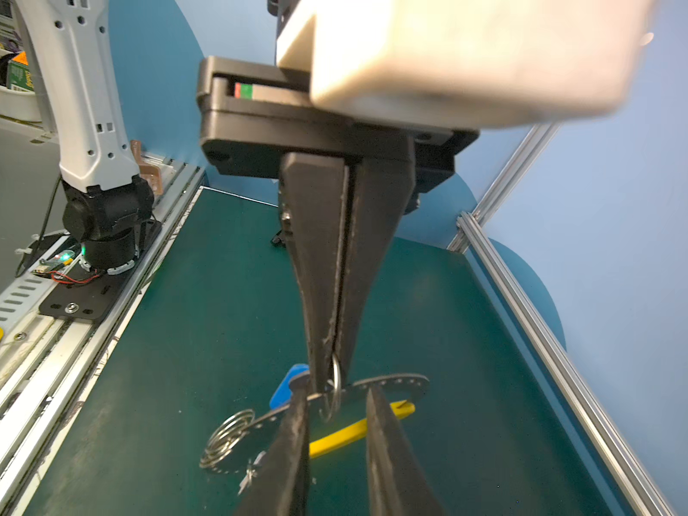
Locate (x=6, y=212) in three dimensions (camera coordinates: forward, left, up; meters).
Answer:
(0.423, 0.528, 0.065)

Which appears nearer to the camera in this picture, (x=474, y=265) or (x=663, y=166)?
(x=663, y=166)

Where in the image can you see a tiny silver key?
[250,472]

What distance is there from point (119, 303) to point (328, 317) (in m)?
0.426

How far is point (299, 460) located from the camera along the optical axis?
0.251 feet

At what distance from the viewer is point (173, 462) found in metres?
0.310

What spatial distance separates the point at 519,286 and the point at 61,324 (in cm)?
81.1

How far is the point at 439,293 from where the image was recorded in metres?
0.693

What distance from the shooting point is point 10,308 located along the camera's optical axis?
0.344 metres

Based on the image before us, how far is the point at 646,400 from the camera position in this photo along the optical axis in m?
0.478

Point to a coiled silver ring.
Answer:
(228, 437)

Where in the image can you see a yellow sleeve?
(357, 432)

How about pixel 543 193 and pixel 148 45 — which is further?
pixel 543 193

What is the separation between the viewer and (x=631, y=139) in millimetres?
529

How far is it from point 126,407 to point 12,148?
0.560 m

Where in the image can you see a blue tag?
[287, 389]

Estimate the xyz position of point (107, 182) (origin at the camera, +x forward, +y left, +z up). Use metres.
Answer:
(0.332, 0.287, 0.085)

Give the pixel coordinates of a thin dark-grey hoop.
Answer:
[391, 383]

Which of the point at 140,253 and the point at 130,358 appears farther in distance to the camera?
the point at 140,253

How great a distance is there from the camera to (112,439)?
30.3 cm

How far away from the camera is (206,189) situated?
64.9 cm

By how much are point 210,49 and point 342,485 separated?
0.729 metres
